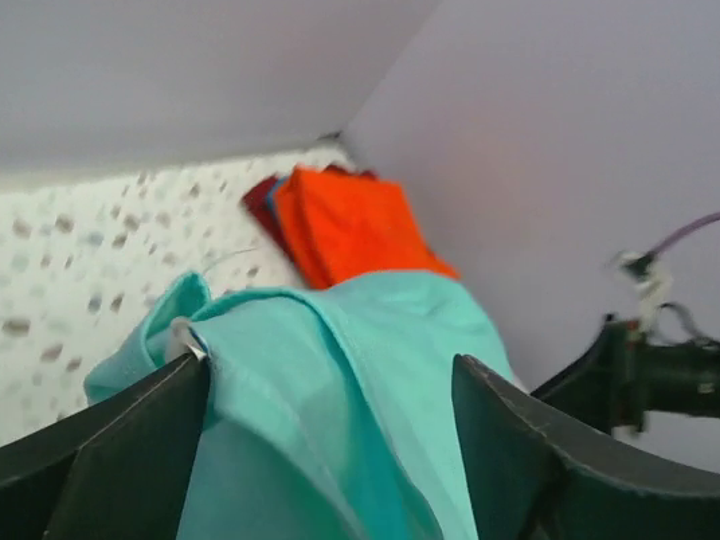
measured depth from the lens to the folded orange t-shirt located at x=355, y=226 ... 712 millimeters.
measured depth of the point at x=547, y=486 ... 78 millimeters.
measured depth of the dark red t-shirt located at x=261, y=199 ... 722 millimeters.
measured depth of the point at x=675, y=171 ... 707 millimeters.
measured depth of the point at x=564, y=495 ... 72 millimeters.
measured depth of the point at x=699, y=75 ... 666 millimeters.
